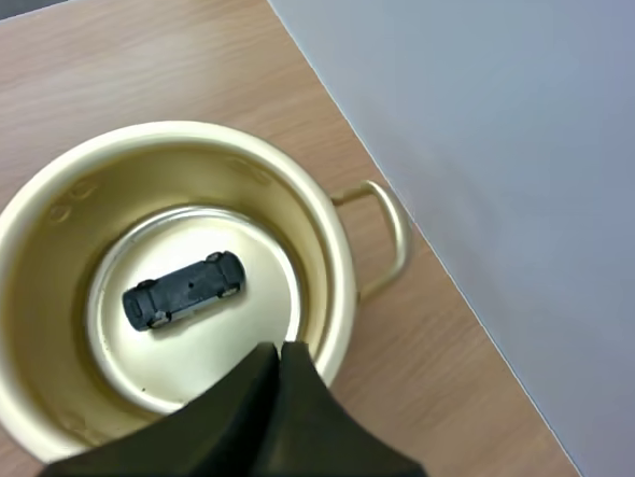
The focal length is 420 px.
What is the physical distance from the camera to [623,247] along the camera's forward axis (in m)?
0.146

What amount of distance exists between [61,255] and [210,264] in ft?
0.246

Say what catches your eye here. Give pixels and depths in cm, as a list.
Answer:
- car (185, 288): 24.1 cm

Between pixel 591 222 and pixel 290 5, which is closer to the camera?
pixel 591 222

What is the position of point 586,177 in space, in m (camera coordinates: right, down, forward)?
(0.097, -0.022, 0.147)

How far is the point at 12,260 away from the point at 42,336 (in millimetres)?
39

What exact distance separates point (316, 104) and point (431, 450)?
242 mm

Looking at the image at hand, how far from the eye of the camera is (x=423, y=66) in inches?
7.88

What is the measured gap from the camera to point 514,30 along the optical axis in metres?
0.146

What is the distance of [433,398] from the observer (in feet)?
0.820

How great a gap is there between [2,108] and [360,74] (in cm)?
23.8

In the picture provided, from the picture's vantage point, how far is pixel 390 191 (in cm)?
29.0

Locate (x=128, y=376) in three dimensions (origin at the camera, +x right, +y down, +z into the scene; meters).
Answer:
(-0.104, 0.076, 0.229)

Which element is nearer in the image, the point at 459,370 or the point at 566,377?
the point at 566,377

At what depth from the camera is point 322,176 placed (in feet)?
0.948

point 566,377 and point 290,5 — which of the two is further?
point 290,5

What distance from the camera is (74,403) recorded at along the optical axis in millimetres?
190

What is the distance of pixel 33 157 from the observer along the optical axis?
10.76 inches
